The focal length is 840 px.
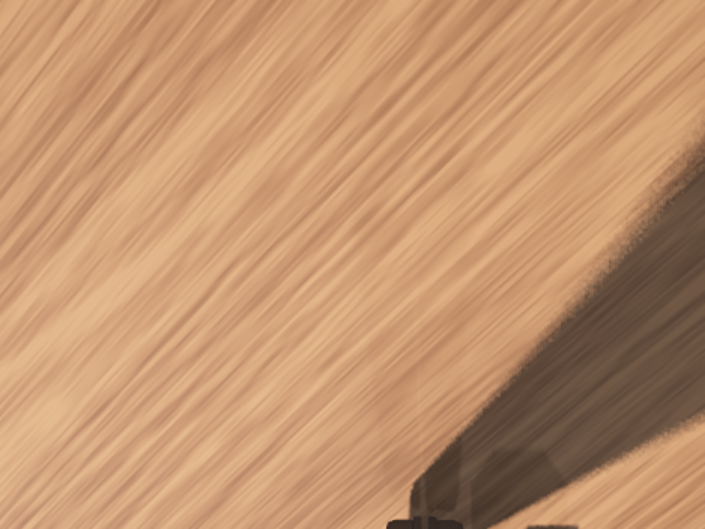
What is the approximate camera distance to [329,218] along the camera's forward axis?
121 millimetres

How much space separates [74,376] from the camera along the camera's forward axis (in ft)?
0.447

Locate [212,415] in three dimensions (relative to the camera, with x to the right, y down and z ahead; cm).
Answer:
(-2.2, 2.4, 13.5)

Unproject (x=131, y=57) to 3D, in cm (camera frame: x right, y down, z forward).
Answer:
(-3.0, -2.8, 11.7)

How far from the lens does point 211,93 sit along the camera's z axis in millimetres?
117

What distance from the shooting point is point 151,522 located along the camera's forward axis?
5.69 inches

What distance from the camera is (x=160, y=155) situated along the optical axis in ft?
0.397

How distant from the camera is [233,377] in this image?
13.2cm

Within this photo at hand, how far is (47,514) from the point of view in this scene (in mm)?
147

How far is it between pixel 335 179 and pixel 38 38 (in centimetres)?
4.5

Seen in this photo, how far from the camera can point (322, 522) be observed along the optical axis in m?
0.139

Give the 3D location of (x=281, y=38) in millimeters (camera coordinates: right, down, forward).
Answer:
(-9, -30, 112)

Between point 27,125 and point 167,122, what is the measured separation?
0.067 ft

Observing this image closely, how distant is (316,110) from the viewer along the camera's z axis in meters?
0.115
